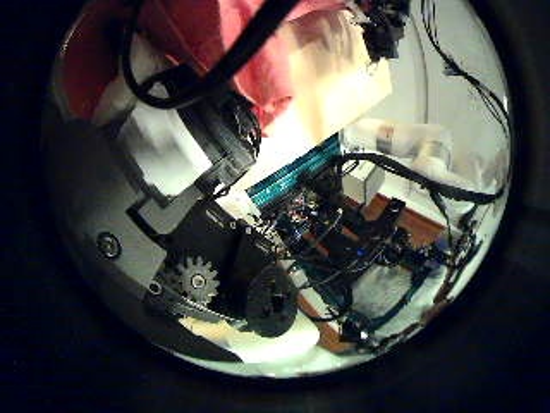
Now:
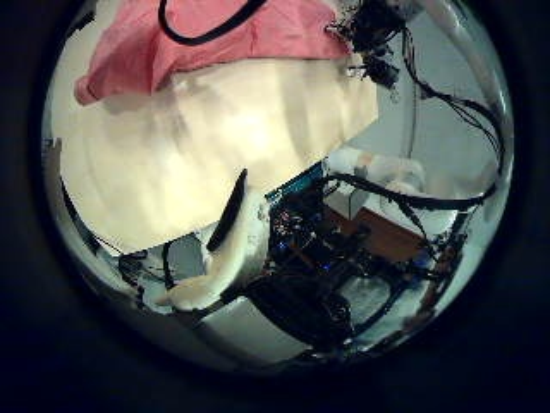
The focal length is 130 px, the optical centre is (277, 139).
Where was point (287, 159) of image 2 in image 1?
[301, 128]
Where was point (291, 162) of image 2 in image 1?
[305, 133]
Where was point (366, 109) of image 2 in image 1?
[380, 81]
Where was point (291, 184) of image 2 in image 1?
[304, 163]
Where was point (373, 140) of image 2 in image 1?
hidden
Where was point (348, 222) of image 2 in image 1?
[362, 209]
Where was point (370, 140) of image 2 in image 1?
hidden
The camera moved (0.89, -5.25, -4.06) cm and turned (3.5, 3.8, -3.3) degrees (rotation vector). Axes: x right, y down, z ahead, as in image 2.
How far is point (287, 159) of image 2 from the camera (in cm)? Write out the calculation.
Match in image 1: (301, 128)
Lens distortion: small
Corrected for the turn = (301, 128) rotated by (-3.5, -3.8, 3.3) degrees = (292, 137)
Shift in y = 137 - 159 = -22 px
Pixels from centre = 137 - 139 = -2 px
Depth = (focal length * move down - pixels from centre * move ahead) / shift = (130 * (-5.25) - (-2) * (-4.06)) / (-22) = (-682.5 - 8.12) / (-22) = -690.62 / (-22) = 31.4 cm
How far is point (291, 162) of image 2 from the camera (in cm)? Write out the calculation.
Match in image 1: (305, 133)
Lens distortion: small
Corrected for the turn = (305, 133) rotated by (-3.5, -3.8, 3.3) degrees = (296, 142)
Shift in y = 142 - 162 = -20 px
Pixels from centre = 142 - 139 = 3 px
Depth = (focal length * move down - pixels from centre * move ahead) / shift = (130 * (-5.25) - 3 * (-4.06)) / (-20) = (-682.5 - (-12.18)) / (-20) = -670.32 / (-20) = 33.5 cm
